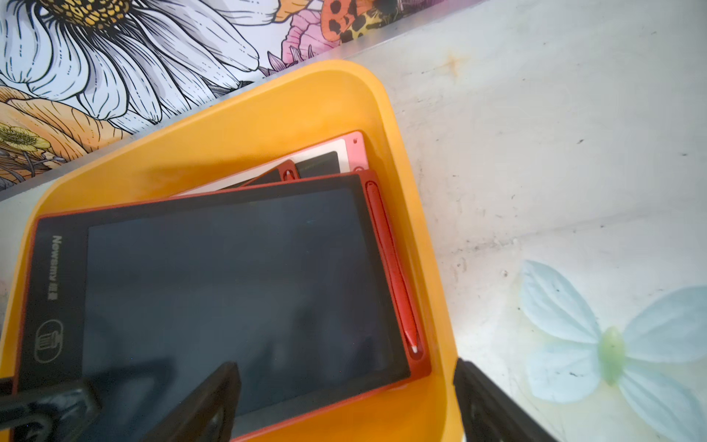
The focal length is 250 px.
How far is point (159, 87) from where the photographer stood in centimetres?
31.4

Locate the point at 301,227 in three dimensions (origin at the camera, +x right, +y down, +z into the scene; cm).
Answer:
(-3.4, -0.2, 18.3)

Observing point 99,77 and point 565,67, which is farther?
point 99,77

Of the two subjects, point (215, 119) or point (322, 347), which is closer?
point (322, 347)

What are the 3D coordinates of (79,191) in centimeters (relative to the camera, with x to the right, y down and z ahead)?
(-25.5, -3.6, 23.6)

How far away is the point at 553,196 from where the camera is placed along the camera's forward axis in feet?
0.605

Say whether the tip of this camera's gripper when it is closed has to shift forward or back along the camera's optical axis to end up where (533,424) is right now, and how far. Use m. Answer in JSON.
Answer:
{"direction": "back", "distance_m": 0.032}

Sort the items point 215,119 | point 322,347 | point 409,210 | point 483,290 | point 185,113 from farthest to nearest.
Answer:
1. point 185,113
2. point 215,119
3. point 483,290
4. point 322,347
5. point 409,210

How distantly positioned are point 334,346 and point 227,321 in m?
0.070

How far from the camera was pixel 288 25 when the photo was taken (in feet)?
0.890

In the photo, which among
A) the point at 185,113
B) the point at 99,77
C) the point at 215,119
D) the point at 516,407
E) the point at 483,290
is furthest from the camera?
the point at 185,113

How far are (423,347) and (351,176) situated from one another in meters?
0.128

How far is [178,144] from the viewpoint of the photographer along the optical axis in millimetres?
224

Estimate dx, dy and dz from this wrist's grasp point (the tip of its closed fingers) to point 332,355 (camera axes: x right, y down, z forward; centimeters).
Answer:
(-1.0, 2.4, 6.5)

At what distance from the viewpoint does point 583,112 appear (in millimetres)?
191

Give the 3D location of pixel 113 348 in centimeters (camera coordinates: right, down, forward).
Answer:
(-13.9, 6.5, 14.7)

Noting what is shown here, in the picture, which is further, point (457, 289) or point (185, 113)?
point (185, 113)

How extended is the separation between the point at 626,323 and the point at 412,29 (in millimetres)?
296

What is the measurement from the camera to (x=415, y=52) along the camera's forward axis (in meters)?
0.246

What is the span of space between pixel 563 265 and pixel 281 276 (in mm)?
197

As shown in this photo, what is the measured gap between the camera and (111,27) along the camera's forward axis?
250 millimetres

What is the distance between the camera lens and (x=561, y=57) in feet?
0.675

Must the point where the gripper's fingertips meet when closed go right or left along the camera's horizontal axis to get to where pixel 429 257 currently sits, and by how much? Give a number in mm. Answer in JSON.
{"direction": "right", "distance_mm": 43}

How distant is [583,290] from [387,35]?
291 mm

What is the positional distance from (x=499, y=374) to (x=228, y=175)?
286 mm

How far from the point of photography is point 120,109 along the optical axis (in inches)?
13.15

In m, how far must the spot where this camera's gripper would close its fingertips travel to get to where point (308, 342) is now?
0.072
